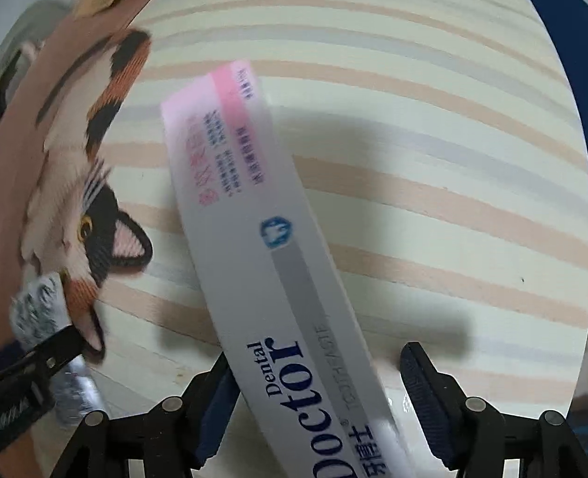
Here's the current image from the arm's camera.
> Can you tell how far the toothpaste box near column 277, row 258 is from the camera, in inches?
Roughly 3.5 inches
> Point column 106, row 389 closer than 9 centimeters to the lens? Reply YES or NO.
NO
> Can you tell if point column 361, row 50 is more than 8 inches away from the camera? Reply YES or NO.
NO
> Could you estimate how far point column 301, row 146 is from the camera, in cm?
Roughly 13.5 centimeters
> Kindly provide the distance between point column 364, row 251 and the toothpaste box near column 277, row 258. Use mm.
Roughly 50 millimeters
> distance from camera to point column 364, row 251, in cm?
Roughly 12.3 centimeters
